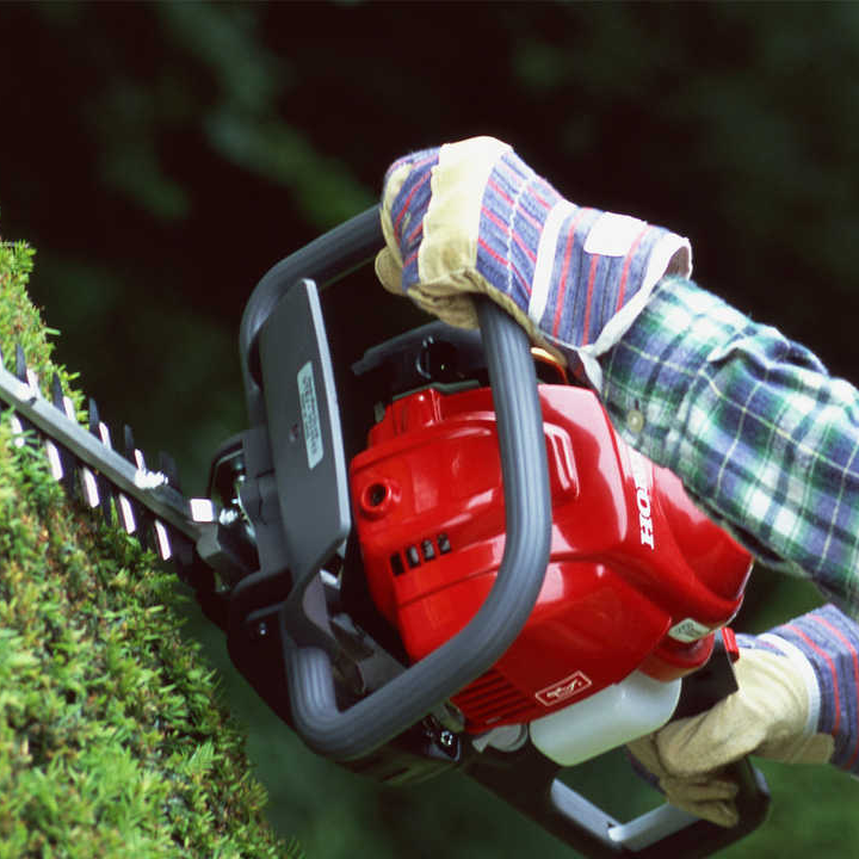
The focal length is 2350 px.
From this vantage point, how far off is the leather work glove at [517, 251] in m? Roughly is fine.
Roughly 1.2 m.
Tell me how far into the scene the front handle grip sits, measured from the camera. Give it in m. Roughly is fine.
About 1.1 m.
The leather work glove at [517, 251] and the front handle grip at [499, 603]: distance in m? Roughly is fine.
About 0.2 m.
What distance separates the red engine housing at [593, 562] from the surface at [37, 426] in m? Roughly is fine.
I get 0.3 m.
